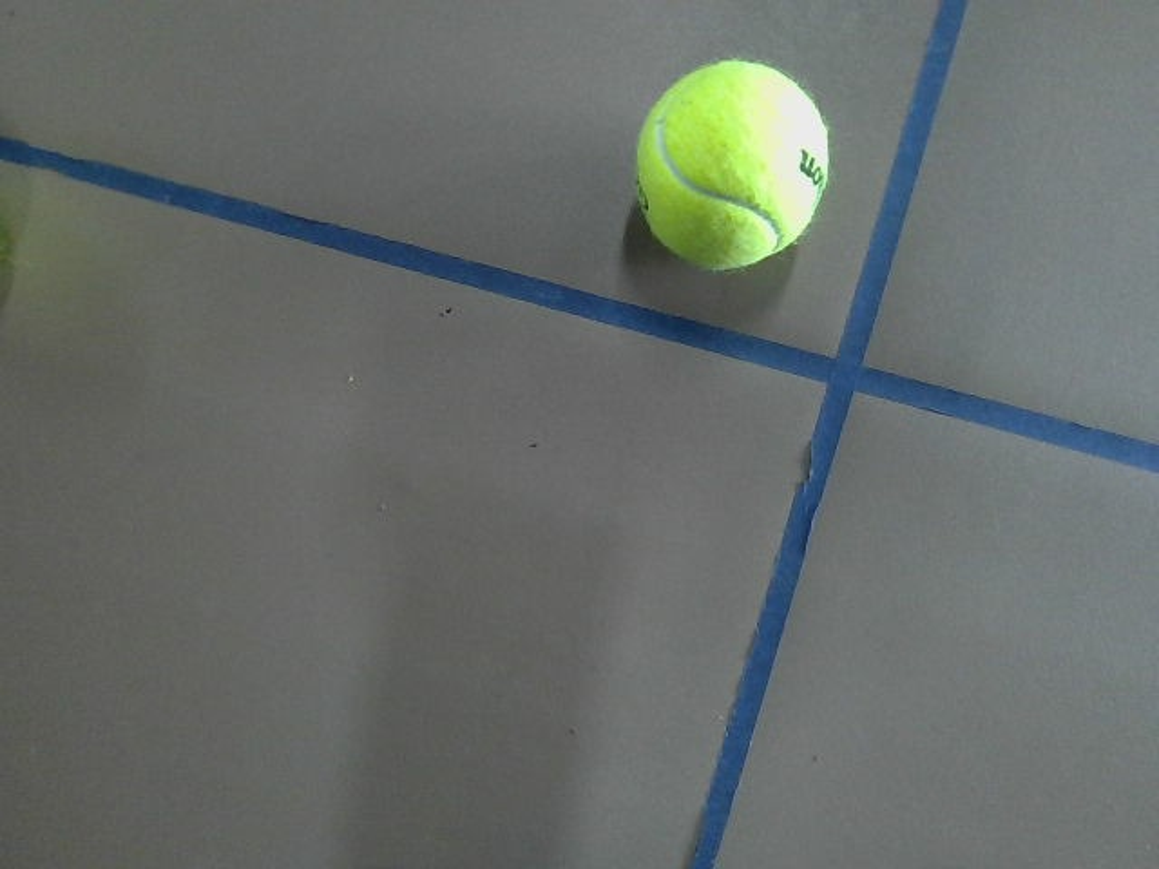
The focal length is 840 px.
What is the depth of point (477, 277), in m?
0.340
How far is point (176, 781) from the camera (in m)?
0.351
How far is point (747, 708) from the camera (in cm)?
32.8
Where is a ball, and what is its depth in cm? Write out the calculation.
Location: (734, 140)
Edge pixels: (733, 60), (733, 268)
Span in pixels = 268 - 60 = 208 px
Actual span: about 6.7 cm
Distance = focal length * actual span / span in pixels = 840 * 6.7 / 208 = 27.1 cm
